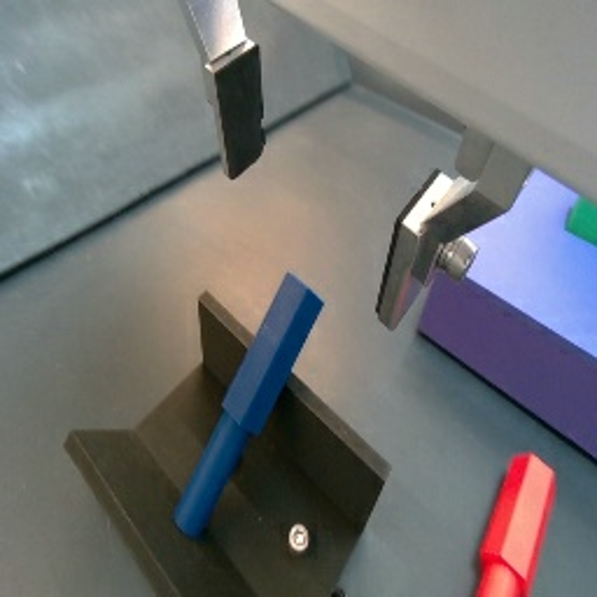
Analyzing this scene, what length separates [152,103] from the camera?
34.1cm

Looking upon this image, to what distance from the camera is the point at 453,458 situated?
0.22 m

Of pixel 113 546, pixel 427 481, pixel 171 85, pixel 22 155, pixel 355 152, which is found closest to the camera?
pixel 113 546

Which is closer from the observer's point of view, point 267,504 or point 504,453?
point 267,504

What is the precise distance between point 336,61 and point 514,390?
0.42 m

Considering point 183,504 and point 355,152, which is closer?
point 183,504

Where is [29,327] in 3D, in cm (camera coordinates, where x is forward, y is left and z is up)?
(24.1, 17.6, -1.5)

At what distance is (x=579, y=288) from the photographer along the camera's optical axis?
0.23 m

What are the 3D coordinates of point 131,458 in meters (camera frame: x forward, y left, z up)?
(0.180, 0.080, -0.060)

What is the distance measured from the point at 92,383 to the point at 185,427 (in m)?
0.07

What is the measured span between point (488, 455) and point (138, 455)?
0.664 ft

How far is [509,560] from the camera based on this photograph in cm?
16.9

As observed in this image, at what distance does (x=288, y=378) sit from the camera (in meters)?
0.18

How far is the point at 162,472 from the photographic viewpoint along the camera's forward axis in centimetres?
18.9

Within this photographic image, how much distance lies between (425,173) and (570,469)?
0.27 metres

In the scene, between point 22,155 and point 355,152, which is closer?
point 22,155

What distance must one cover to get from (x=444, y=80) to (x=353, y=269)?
24.3cm

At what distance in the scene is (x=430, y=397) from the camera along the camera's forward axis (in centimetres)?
24.1

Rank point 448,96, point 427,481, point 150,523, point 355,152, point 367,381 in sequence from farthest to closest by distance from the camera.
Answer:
point 355,152 → point 367,381 → point 427,481 → point 150,523 → point 448,96

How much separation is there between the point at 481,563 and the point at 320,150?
0.33m

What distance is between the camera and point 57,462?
194 millimetres

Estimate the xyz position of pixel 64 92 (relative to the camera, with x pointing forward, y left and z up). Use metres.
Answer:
(0.295, 0.187, 0.127)

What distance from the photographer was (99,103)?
311 mm
